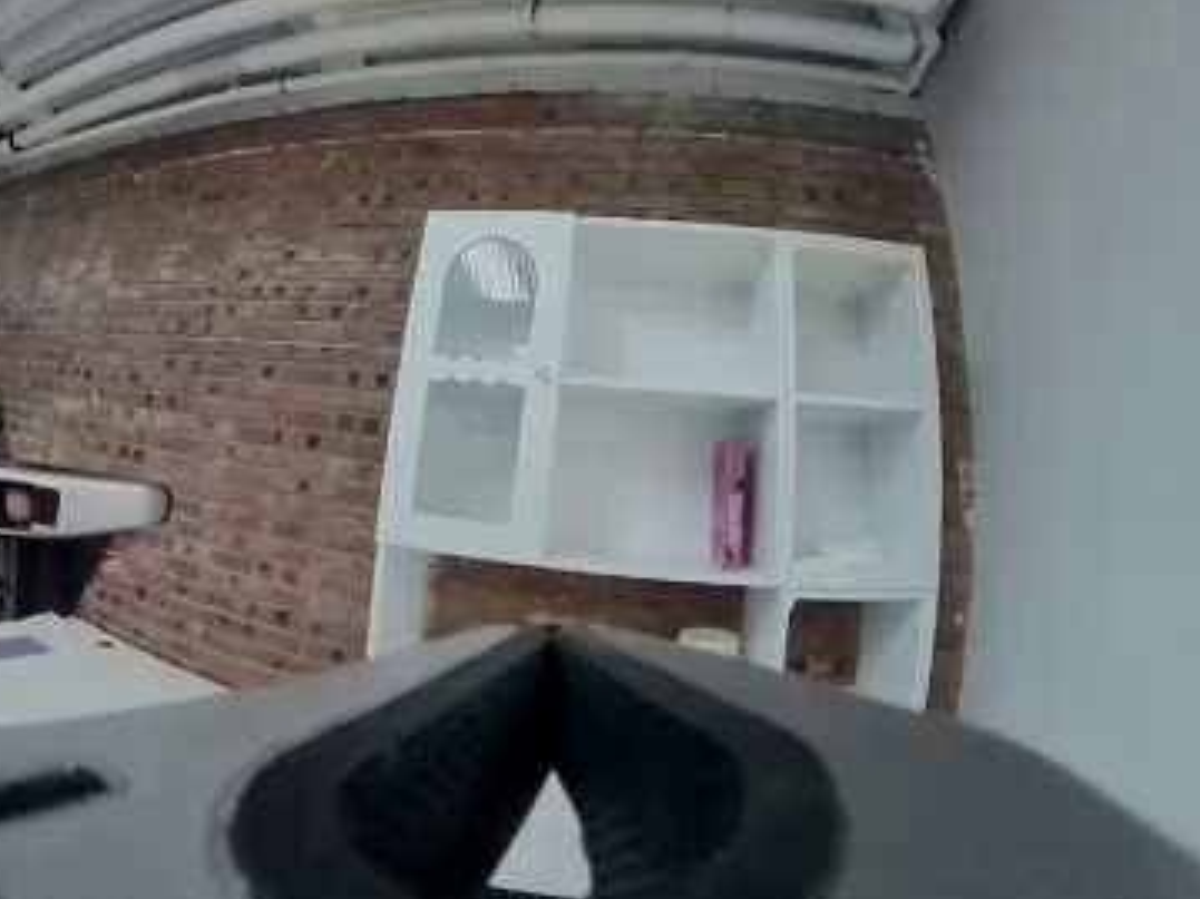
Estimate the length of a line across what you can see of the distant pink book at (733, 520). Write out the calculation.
Physical size: about 23.4 cm
Edges: (733, 442), (733, 569)
Apparent size = 569 - 442 = 127 px
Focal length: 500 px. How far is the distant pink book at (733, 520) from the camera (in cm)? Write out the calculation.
Depth = focal length * physical size / apparent size = 500 * 23.4 / 127 = 92.1 cm
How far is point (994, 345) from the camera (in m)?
1.012
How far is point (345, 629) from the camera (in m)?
1.107
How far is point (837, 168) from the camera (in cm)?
126.3
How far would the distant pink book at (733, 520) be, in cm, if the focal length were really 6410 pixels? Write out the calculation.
Depth = focal length * physical size / apparent size = 6410 * 23.4 / 127 = 1181.1 cm
